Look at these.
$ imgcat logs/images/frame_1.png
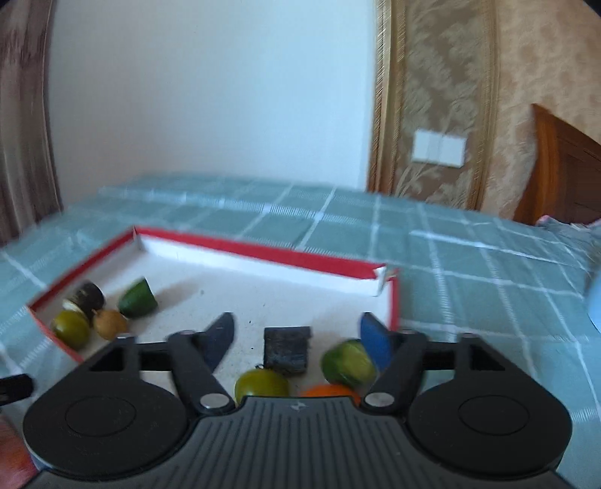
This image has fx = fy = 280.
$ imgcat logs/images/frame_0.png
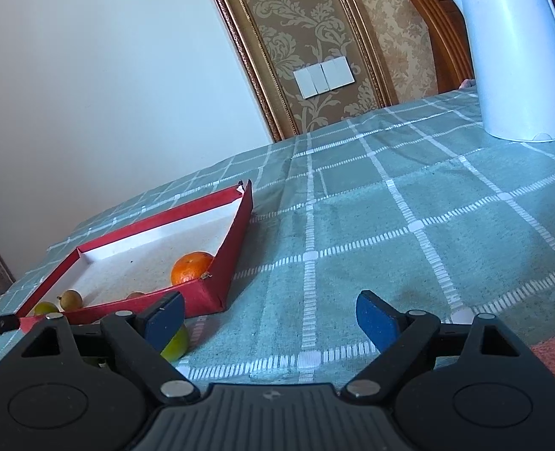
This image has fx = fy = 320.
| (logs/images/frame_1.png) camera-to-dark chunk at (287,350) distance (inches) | 7 |
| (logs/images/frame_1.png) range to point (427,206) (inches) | 21 |
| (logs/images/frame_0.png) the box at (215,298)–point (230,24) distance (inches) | 32 |
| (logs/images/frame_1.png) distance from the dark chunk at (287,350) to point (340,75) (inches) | 31 |
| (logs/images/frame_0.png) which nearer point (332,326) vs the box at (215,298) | point (332,326) |
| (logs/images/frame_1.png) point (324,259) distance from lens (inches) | 11 |
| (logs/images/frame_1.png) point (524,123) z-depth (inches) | 27 |
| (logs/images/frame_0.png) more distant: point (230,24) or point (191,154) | point (191,154) |
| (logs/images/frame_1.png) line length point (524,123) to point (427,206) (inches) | 27 |
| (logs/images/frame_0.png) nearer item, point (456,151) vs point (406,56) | point (456,151) |
